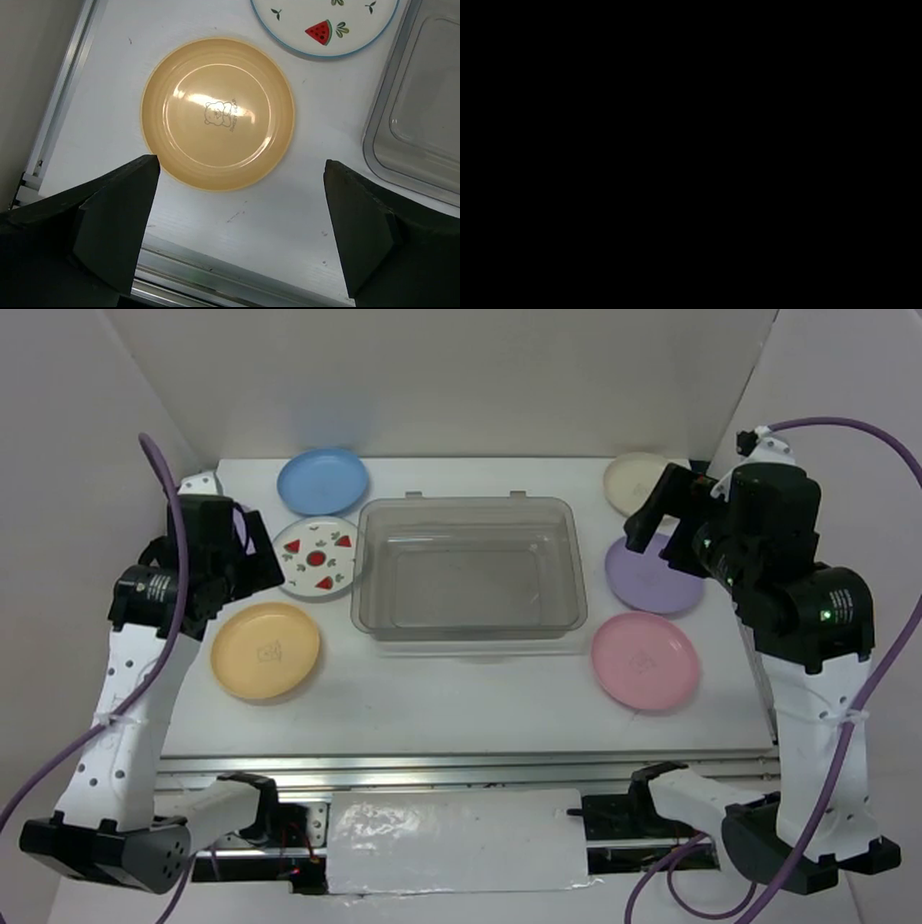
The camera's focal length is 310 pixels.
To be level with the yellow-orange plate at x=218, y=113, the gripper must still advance 20 cm.
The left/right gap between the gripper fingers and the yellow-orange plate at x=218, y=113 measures 4 cm to the left.
